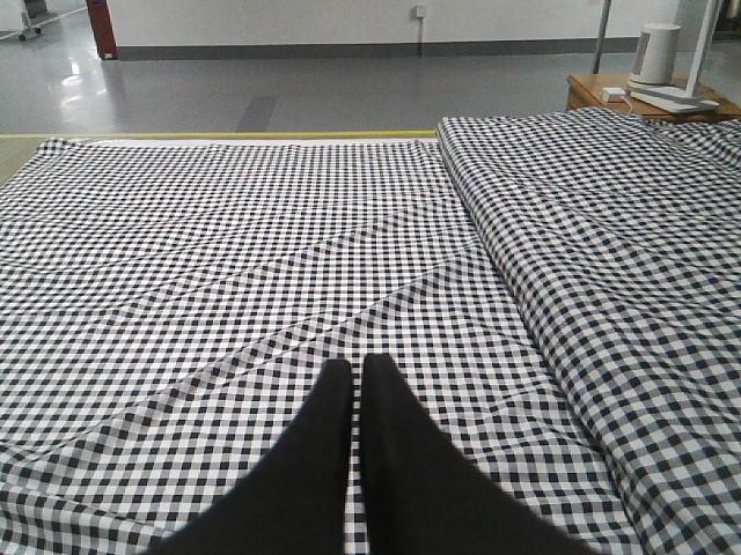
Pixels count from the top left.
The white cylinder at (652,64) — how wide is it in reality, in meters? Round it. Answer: 0.1 metres
